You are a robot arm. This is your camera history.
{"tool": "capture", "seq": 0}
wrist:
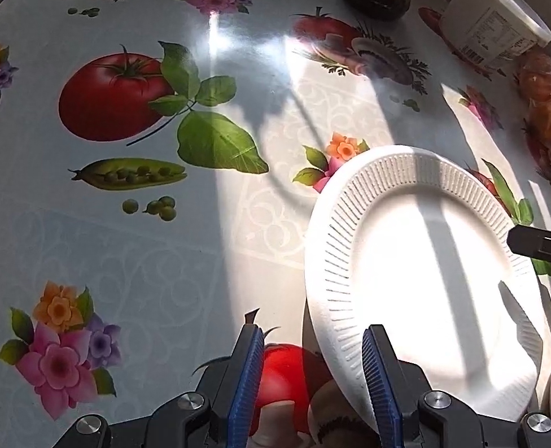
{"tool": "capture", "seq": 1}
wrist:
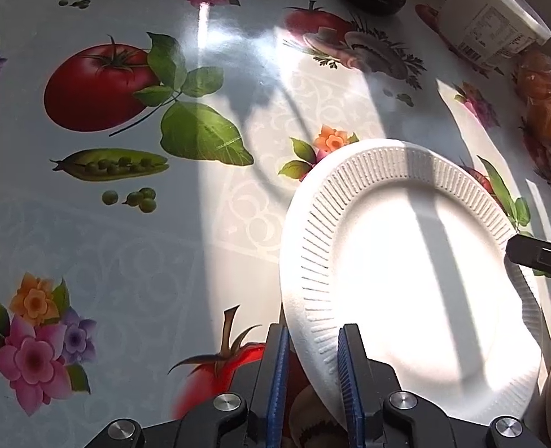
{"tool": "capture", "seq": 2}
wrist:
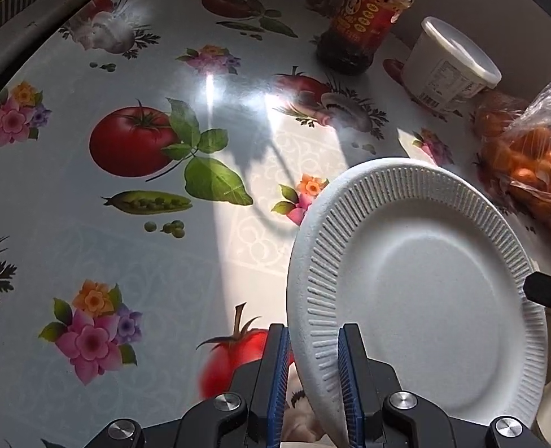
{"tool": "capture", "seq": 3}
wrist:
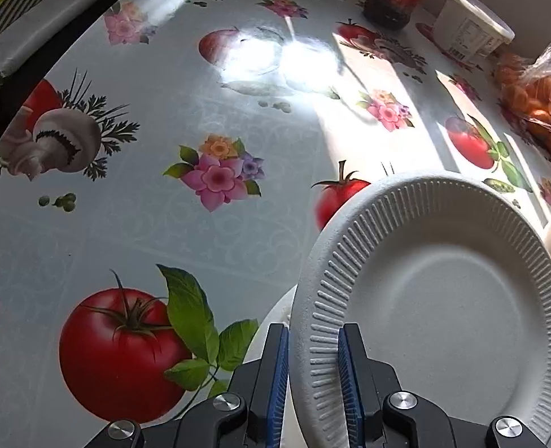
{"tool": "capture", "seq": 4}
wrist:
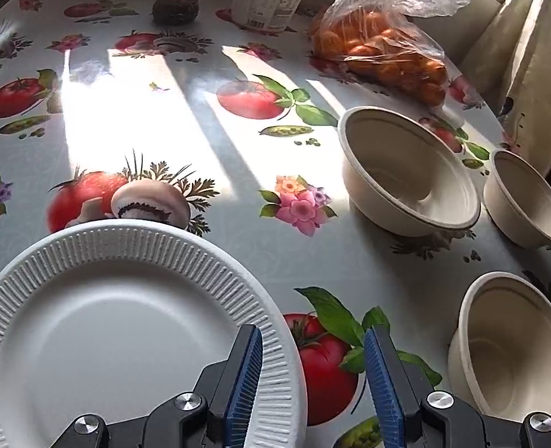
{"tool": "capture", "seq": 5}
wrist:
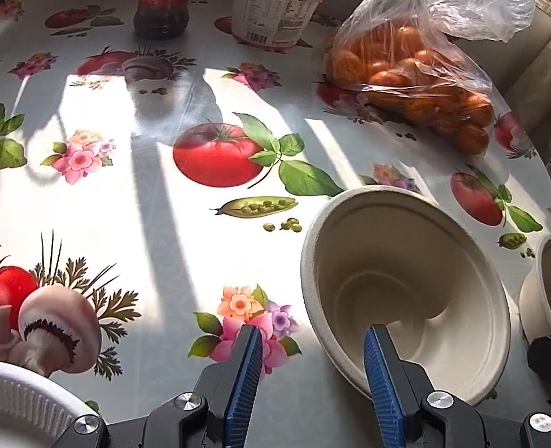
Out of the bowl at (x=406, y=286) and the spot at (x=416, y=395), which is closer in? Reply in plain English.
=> The spot at (x=416, y=395) is closest.
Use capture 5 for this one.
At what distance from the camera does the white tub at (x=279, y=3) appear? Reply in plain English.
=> I'd say 12.6 in.
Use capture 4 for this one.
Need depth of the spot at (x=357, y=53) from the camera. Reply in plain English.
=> About 16.5 in.
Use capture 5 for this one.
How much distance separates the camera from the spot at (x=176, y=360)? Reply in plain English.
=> Its depth is about 6.4 in.
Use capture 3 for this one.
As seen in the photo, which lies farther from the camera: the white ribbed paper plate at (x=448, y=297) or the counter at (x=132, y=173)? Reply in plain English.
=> The counter is further away.
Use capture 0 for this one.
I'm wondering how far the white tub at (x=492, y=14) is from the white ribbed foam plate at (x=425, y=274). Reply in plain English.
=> 10.6 in or so.
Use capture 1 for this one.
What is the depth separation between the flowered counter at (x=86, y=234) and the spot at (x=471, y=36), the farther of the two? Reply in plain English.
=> 5.3 in behind.
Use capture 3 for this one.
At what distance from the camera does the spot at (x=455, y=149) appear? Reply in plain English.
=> About 11.6 in.
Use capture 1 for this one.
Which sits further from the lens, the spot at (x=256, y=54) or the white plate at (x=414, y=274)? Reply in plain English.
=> The spot at (x=256, y=54) is further away.
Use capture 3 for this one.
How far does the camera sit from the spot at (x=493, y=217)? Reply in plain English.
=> About 6.3 in.
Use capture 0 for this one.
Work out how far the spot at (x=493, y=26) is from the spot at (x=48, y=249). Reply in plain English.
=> Estimated: 15.3 in.
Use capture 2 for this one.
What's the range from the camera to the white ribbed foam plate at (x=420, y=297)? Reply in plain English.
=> Looks like 6.2 in.
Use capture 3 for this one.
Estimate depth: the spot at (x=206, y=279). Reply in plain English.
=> Maybe 7.0 in.
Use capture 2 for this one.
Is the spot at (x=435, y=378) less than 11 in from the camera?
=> yes
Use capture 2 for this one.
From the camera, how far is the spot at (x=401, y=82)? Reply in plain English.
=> It's roughly 15.8 in from the lens.
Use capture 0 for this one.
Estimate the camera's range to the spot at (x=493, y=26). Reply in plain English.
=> The depth is 9.8 in.
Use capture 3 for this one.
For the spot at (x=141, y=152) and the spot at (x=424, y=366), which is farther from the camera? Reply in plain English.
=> The spot at (x=141, y=152) sits farther back.
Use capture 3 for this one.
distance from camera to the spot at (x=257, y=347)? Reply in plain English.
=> Close to 6.5 in.
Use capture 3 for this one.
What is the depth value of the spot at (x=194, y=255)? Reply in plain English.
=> Approximately 7.2 in.
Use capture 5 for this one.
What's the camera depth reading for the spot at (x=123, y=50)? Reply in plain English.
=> The camera is 12.4 in from the spot at (x=123, y=50).
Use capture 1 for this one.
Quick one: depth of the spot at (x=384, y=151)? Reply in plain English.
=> That's 7.0 in.
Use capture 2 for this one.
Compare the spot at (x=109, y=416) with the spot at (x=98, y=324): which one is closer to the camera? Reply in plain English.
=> The spot at (x=109, y=416) is closer.
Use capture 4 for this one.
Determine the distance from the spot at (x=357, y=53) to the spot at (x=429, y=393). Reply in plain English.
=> 17.5 in
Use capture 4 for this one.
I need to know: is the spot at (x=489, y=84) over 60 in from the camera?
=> no
